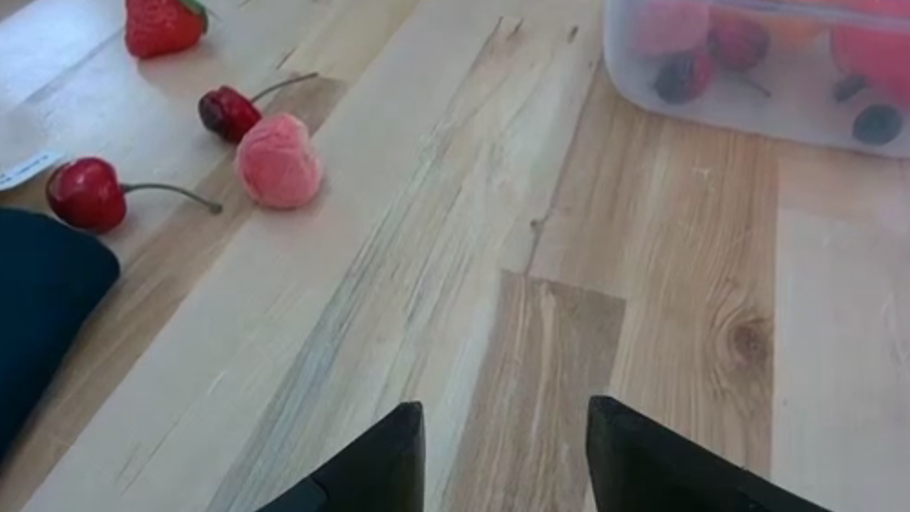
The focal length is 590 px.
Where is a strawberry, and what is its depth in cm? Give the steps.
Pixel: (165, 17)
Edge pixels: (125, 23), (207, 23)
Span in pixels = 207 − 125 = 82 px
Physical span ≈ 3.5 cm
Distance = focal length × physical span / span in pixels = 590 × 3.5 / 82 = 25.2 cm
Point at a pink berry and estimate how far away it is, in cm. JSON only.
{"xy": [278, 161], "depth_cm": 19.6}
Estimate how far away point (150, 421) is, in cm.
15.9
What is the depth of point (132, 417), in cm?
15.9
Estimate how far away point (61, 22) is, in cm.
29.4
